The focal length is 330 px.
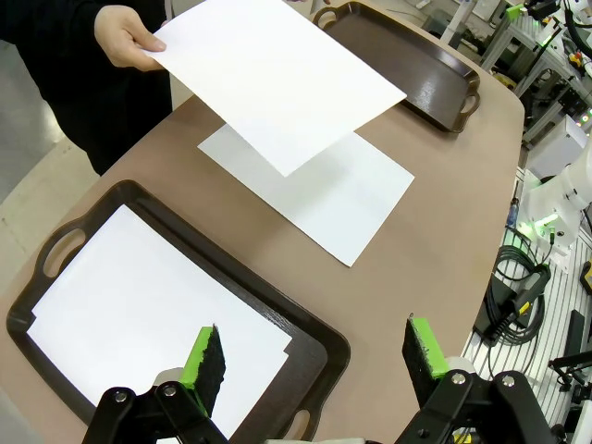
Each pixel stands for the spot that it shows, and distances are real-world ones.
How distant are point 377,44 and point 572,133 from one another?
5.769 ft

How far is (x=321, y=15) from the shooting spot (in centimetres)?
65.4

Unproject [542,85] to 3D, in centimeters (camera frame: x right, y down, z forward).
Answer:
(178.5, -112.0, 181.3)

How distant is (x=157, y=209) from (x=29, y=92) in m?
1.907

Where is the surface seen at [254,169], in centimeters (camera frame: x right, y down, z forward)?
(-6.9, -10.3, 49.5)

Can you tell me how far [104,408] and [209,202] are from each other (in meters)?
0.404

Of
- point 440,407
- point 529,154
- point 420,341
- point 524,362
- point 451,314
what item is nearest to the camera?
point 440,407

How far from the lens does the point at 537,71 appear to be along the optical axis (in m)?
1.517

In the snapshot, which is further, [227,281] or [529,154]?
[529,154]

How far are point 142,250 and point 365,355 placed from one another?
1.087ft

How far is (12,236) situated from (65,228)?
1.208 meters

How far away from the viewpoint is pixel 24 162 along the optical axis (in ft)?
4.055

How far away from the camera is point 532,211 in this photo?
74.9cm

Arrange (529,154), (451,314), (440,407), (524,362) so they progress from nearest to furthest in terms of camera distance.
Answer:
(440,407)
(451,314)
(524,362)
(529,154)

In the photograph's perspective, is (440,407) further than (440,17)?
No

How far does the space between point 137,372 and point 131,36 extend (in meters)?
0.401

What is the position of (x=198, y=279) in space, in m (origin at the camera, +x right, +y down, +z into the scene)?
(-0.131, 0.054, 0.415)

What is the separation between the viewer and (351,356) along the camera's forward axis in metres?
0.420

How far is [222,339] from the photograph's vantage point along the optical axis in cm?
39.3

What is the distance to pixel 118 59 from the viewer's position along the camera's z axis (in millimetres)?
305

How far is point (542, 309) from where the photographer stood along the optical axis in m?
0.691

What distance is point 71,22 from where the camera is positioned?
311mm

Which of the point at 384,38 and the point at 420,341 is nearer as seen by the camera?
the point at 420,341
